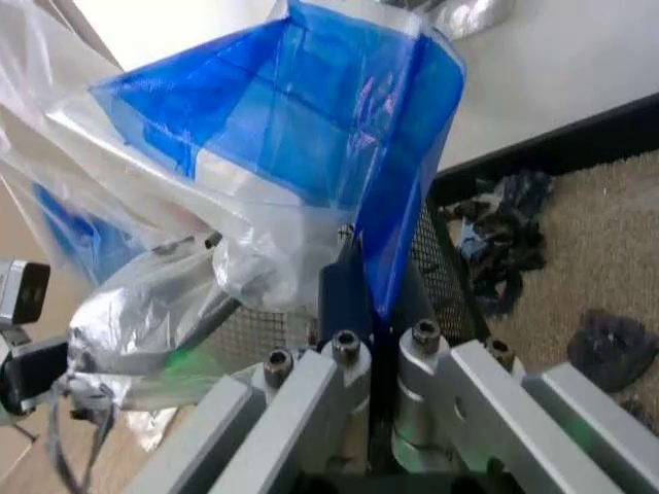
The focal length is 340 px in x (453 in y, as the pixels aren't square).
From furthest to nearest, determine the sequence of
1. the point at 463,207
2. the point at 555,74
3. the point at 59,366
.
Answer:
1. the point at 463,207
2. the point at 555,74
3. the point at 59,366

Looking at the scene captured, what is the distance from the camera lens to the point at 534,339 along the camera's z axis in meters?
0.351

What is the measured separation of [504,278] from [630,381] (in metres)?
0.150

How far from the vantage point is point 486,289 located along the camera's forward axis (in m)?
0.420

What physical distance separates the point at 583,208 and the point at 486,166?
0.132 metres

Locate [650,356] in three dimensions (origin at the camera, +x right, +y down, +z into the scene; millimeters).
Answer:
(273, 65, 277)

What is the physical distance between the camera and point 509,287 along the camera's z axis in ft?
1.321

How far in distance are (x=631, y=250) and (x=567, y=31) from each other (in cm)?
18.4

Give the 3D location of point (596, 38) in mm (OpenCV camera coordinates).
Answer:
(284, -169, 344)

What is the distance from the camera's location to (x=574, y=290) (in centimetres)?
35.0

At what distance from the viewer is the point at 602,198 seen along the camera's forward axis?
0.379 m

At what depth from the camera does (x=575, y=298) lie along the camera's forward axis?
1.130ft

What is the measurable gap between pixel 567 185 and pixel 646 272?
0.434 ft

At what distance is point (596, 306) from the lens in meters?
0.327

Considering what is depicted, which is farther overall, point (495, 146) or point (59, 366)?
point (495, 146)

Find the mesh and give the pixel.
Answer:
[438,273]

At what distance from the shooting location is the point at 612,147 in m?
0.386

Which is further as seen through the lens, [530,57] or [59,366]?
[530,57]
